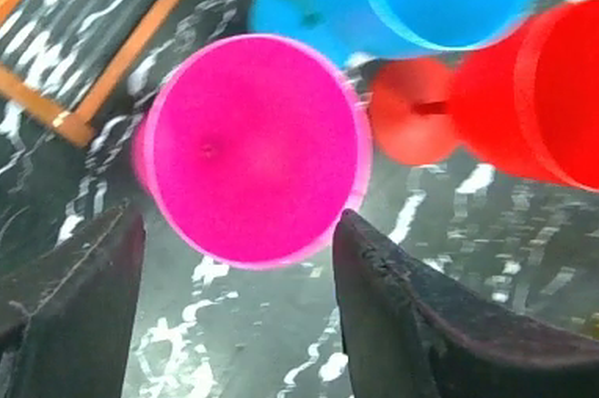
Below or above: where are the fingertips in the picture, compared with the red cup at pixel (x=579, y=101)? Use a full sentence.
In the picture, the fingertips are below the red cup at pixel (x=579, y=101).

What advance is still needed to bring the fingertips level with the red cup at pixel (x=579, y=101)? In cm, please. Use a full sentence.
The forward offset of the red cup at pixel (x=579, y=101) from the gripper's fingertips along the tool axis is 13.6 cm.

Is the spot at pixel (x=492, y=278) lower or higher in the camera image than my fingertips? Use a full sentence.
In the camera image, the spot at pixel (x=492, y=278) appears lower than the fingertips.

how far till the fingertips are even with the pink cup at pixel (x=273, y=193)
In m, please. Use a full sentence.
To be level with the pink cup at pixel (x=273, y=193), the gripper must still advance 0.068 m.

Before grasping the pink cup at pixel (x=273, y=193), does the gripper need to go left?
No

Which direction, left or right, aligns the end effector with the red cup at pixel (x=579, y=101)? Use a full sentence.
For alignment with the red cup at pixel (x=579, y=101), the direction of travel is right.

